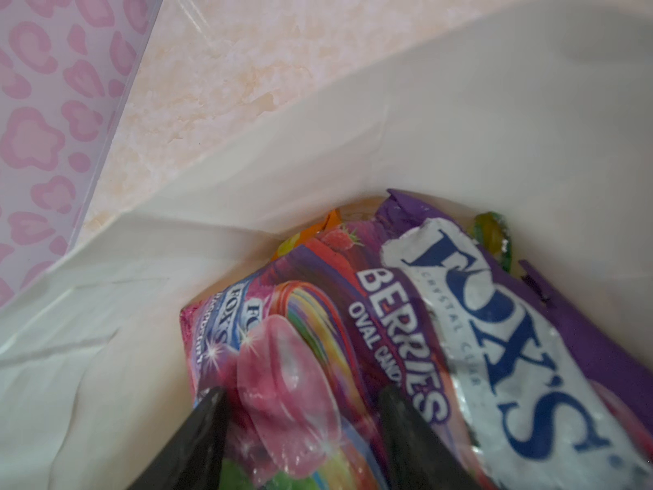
Can you measure the surface at [164, 76] to the purple packet at [485, 339] in inches? Roughly is fine.
Answer:
21
Between the purple packet at [485, 339] and the surface at [295, 77], what's closest to the camera?
Answer:
purple packet at [485, 339]
From this vantage point, how far off is the surface at [111, 81] in inches? Roughly is fine.
Answer:
19
How far does the surface at [310, 427] lie from the point of view of this shot in inches? Roughly is fine.
Answer:
3
Is the distance from the camera to the surface at [345, 317] smaller than the distance from the camera to the surface at [103, 89]? (Y/N)
Answer:
Y.
If I'm looking through this camera, how far away is the surface at [297, 59] in inches? Roughly is fine.
Answer:
14
